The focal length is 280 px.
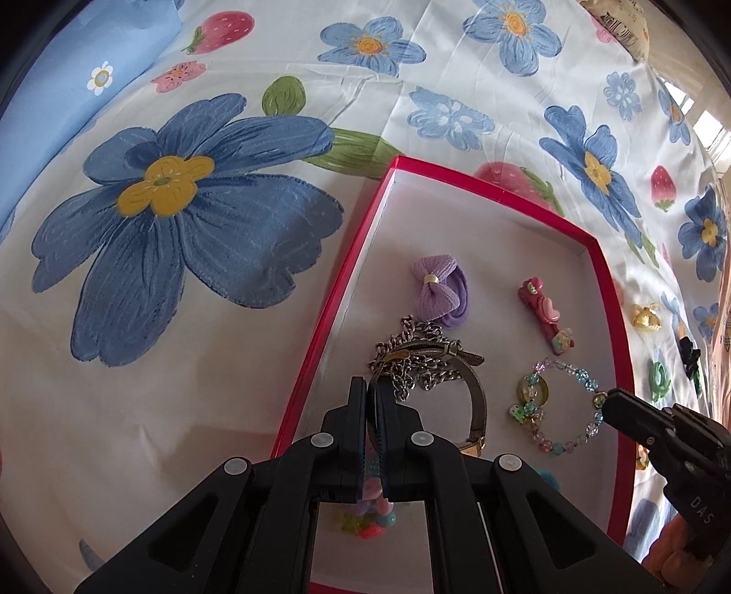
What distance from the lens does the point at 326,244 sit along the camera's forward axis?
171mm

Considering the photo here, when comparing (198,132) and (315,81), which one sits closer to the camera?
(198,132)

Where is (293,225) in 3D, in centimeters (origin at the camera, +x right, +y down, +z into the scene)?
(-4.9, -5.6, 16.8)

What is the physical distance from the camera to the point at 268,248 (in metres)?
0.157

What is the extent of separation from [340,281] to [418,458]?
9.2 cm

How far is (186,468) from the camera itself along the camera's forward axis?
0.314 feet

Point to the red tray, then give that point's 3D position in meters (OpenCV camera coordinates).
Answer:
[346, 283], at (-0.012, -0.015, 0.147)

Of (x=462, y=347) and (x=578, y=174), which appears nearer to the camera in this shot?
(x=462, y=347)

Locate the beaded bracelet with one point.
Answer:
[562, 402]

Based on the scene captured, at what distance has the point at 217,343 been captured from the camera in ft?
0.417

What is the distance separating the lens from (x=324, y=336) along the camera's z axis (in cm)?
12.8

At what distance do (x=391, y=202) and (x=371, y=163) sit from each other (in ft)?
0.155

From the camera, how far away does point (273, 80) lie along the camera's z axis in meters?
0.225

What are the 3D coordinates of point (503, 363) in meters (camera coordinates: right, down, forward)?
(0.082, 0.031, 0.158)

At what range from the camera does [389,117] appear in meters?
0.254

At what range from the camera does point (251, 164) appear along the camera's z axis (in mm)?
181

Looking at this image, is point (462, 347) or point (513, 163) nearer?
point (462, 347)

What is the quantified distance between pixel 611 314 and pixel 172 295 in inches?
12.35

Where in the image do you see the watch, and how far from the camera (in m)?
(475, 402), 0.128 m

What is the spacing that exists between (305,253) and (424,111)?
24.2 cm
